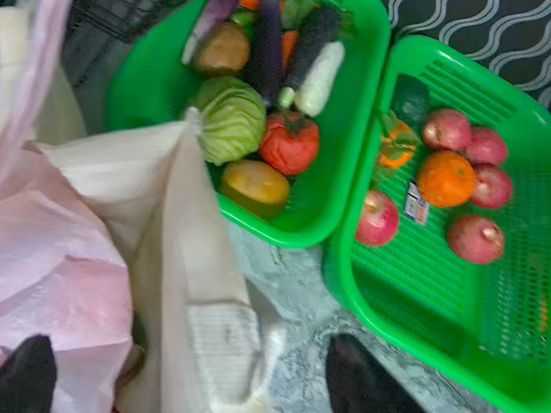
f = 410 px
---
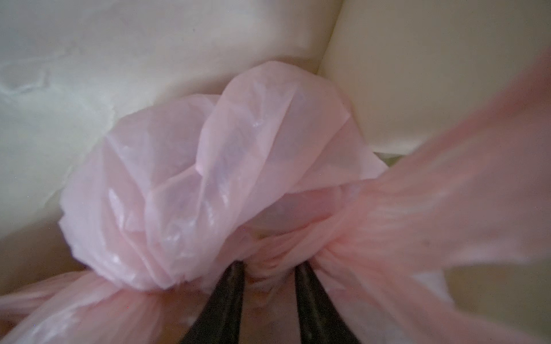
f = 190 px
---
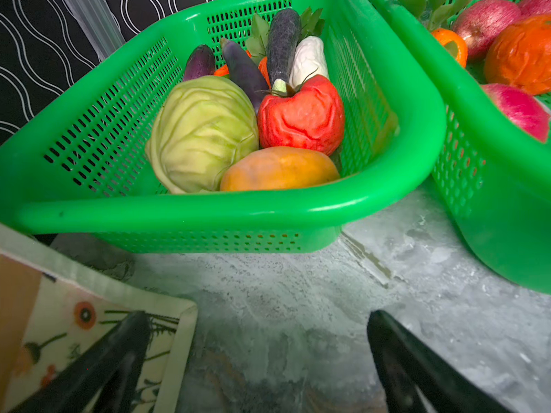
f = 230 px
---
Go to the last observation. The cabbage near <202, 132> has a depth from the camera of 148 millimeters.
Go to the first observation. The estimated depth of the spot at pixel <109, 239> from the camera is 229 millimeters.
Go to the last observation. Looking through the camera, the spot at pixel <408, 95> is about 112 millimeters away.
